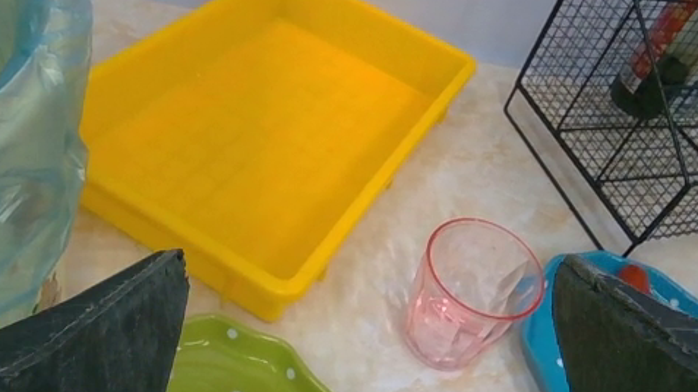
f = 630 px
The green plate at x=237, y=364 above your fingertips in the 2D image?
no
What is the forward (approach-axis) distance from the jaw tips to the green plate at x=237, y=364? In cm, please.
~9.8 cm
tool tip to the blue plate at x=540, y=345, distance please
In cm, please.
~38.0 cm
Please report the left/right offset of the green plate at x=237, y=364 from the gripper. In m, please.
0.082 m to the left
